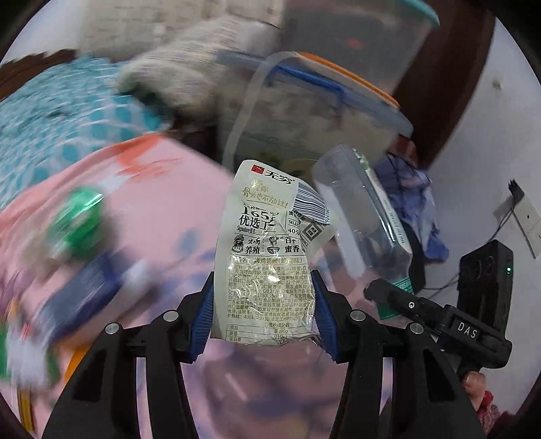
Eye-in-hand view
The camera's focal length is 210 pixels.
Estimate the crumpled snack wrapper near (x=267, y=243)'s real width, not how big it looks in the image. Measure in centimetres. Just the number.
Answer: 5.1
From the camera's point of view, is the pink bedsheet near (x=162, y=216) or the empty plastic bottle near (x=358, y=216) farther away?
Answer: pink bedsheet
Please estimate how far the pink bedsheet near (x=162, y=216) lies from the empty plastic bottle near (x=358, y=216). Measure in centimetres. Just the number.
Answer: 23.6
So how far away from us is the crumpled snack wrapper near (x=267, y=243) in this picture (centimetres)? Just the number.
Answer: 11.6
